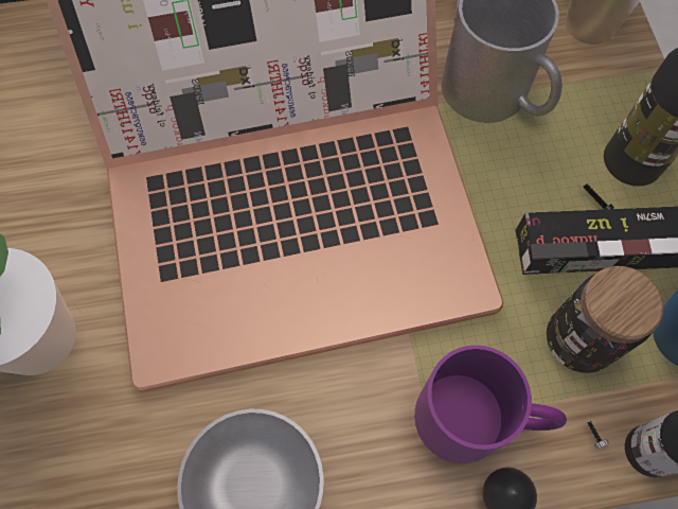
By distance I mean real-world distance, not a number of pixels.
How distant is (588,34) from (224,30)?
0.39 m

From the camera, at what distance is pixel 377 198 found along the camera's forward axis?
66.8 cm

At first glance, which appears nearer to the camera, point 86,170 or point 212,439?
point 212,439

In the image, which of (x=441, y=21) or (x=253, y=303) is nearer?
(x=253, y=303)

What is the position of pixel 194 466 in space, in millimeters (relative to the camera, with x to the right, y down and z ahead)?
(-118, 172, 568)

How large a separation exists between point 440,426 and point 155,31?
413 mm

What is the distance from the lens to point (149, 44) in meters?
0.62

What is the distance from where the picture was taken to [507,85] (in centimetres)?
66.0

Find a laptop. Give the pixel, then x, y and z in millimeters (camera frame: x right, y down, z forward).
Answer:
(273, 178), at (-63, -73, 676)

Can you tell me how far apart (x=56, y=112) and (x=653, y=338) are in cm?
62.3

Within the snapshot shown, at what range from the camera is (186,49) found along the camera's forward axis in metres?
0.63

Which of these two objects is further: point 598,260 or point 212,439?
point 598,260

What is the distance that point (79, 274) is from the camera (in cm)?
65.1

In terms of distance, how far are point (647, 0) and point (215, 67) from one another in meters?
1.39

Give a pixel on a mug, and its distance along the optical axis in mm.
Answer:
[478,405], 601 mm

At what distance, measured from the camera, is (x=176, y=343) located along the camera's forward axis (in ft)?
2.01

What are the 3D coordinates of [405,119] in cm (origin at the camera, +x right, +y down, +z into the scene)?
(6.7, -13.7, 70.4)

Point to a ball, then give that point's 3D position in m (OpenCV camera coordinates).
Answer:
(509,490), at (0.131, 0.182, 0.539)

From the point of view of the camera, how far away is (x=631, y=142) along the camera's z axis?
64.4 cm

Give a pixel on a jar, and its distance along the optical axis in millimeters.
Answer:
(604, 319), 525 millimeters

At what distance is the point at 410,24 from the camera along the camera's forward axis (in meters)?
0.66
